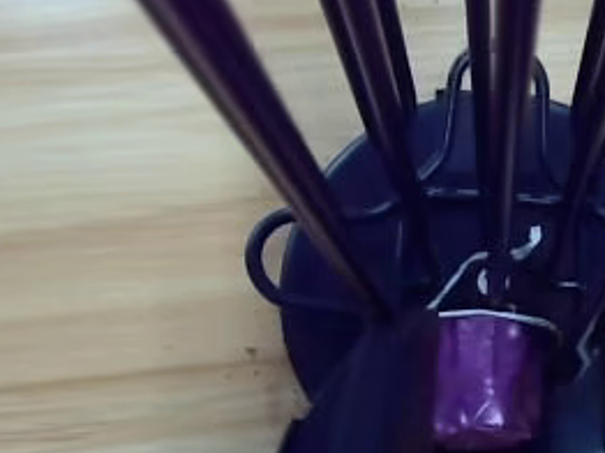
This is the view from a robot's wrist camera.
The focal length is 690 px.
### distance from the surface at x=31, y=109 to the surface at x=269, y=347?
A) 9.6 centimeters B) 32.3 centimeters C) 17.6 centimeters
A)

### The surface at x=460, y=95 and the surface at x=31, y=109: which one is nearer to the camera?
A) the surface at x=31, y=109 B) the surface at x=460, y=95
B)

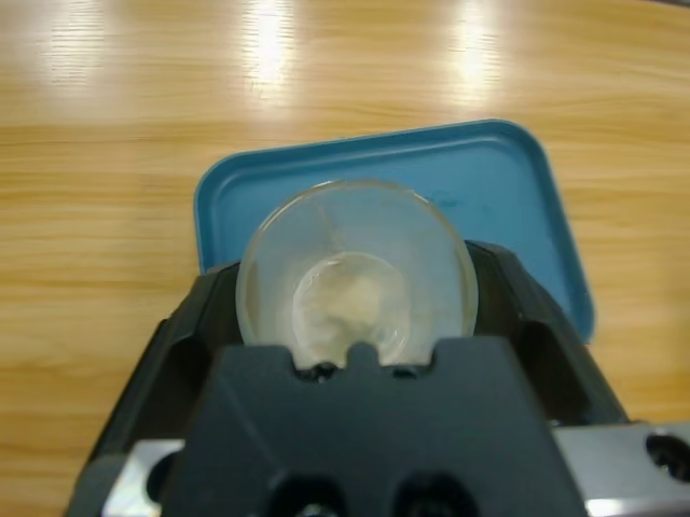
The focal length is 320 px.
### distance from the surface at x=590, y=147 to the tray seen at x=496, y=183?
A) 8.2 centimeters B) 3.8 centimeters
A)

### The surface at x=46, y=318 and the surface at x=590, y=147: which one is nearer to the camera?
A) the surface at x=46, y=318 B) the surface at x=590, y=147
A)

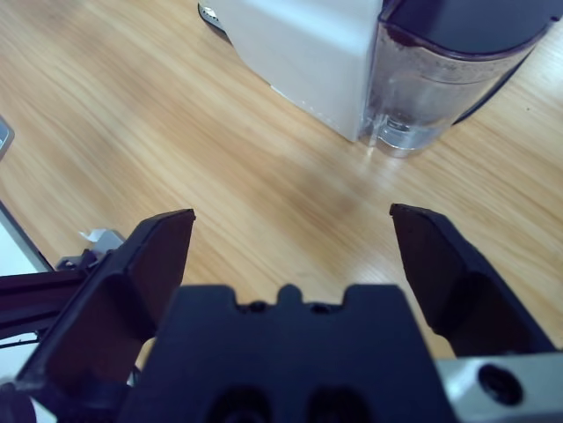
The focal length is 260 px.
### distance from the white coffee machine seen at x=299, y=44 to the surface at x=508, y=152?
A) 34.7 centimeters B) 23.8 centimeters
B)

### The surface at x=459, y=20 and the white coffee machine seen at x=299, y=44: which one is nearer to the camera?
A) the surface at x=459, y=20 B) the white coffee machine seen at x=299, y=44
A)

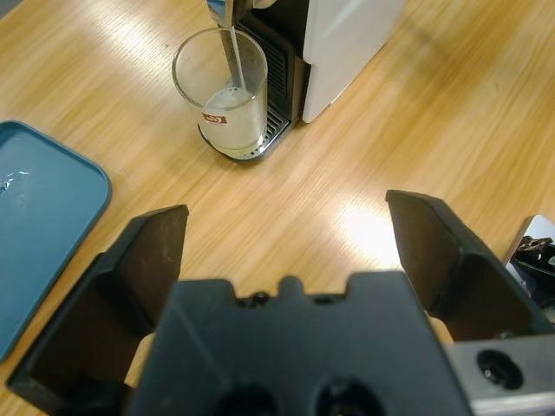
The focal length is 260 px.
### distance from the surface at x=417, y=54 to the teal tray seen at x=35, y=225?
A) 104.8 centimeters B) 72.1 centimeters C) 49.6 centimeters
C)

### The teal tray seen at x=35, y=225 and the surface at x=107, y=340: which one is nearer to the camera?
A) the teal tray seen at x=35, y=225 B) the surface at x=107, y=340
B)

